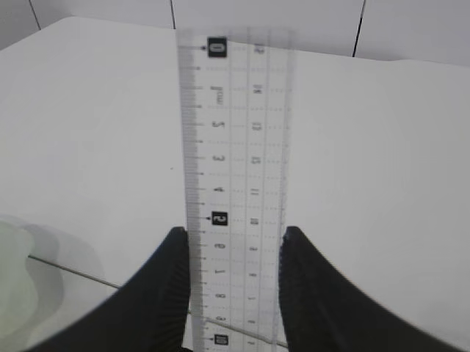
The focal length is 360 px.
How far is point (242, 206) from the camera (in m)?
0.111
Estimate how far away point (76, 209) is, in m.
0.426
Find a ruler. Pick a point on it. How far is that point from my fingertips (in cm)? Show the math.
Where the fingertips would meet: pixel (232, 237), depth ≈ 12.1 cm
Ruler: pixel (236, 71), depth ≈ 9.9 cm
Ahead = object depth - fingertip depth = 9.9 - 12.1 = -2.2 cm
Right of the fingertips ≈ 0.1 cm
Down from the fingertips ≈ -5.0 cm
Total distance = sqrt(ahead^2 + right^2 + down^2) = sqrt((-2.2)^2 + 0.1^2 + (-5.0)^2) = 5.5 cm
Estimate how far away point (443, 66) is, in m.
0.666
